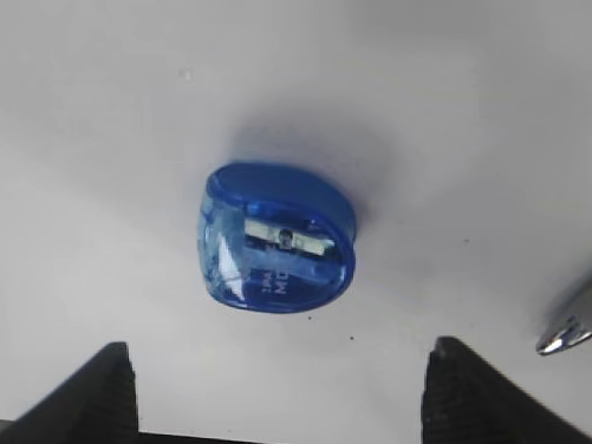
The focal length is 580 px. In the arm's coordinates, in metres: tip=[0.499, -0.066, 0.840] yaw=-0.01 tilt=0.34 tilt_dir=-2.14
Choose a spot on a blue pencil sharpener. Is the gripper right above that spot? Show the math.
Blue pencil sharpener: at (275, 224)
Spot straight below the gripper: (296, 261)
Offset right in the image: about -0.006 m
Offset up in the image: about 0.010 m
Image right, in the arm's axes = (cos(yaw), sin(yaw)) = (cos(-0.01), sin(-0.01)) = (1.000, -0.010)
Image up, in the arm's axes = (-sin(yaw), cos(yaw)) = (0.010, 1.000)
Move = offset right * image right + offset up * image up = -0.006 * (1.000, -0.010) + 0.010 * (0.010, 1.000) = (-0.006, 0.010) m
Target = tip + move = (0.499, -0.066) + (-0.006, 0.010) = (0.493, -0.056) m
Distance to move = sqrt((-0.006)^2 + 0.010^2) = 0.012 m
Lined up (within 0.02 m)? 0.012 < 0.02, so yes
